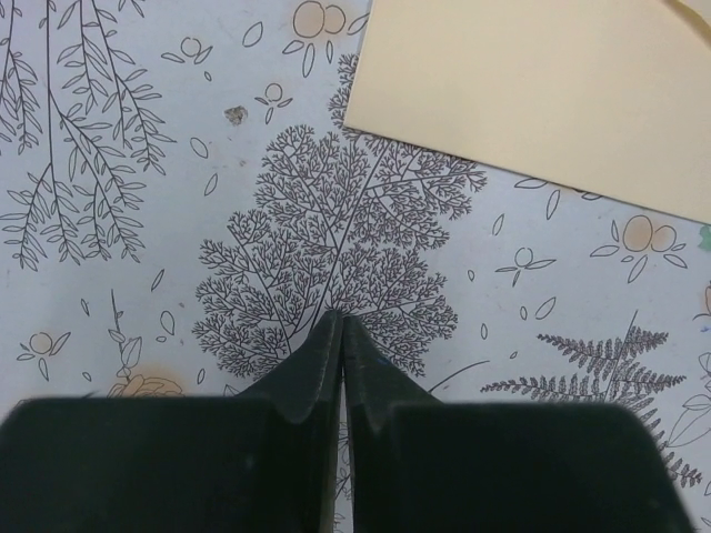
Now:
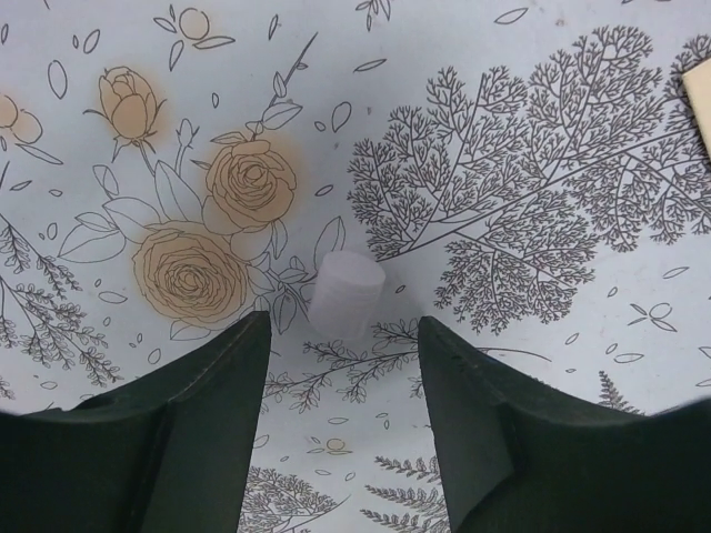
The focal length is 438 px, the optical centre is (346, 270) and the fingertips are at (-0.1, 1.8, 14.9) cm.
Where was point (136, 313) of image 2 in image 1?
out of view
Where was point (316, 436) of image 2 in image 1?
out of view
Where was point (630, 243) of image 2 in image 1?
[441, 235]
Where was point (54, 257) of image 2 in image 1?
out of view
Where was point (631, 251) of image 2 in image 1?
[448, 239]
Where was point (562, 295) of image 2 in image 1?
[438, 308]
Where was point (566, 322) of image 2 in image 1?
[463, 324]
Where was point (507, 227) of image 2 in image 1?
[343, 298]
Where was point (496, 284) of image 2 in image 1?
[380, 341]
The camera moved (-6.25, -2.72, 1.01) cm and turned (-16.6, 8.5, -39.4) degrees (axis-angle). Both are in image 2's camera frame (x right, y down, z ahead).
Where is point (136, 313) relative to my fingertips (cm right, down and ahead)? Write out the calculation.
Same point in image 1: out of view, so can't triangulate
Depth: about 15.5 cm
Right of the camera = (x - centre x) * depth / focal length = (136 - 346) * 15.5 / 438 = -7.4 cm
Down from the camera = (y - centre y) * depth / focal length = (313 - 270) * 15.5 / 438 = 1.5 cm
From the fingertips = (right, down, depth) - fingertips = (-7.4, 1.5, 15.5) - (-0.1, 1.8, 14.9) = (-7.3, -0.3, 0.6) cm
Between the fingers? no
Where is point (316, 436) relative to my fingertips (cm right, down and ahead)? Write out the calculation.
Same point in image 1: out of view, so can't triangulate
Depth: about 18.2 cm
Right of the camera = (x - centre x) * depth / focal length = (316 - 346) * 18.2 / 438 = -1.2 cm
Down from the camera = (y - centre y) * depth / focal length = (436 - 270) * 18.2 / 438 = 6.9 cm
From the fingertips = (right, down, depth) - fingertips = (-1.2, 6.9, 18.2) - (-0.1, 1.8, 14.9) = (-1.1, 5.1, 3.3) cm
Between the fingers? no
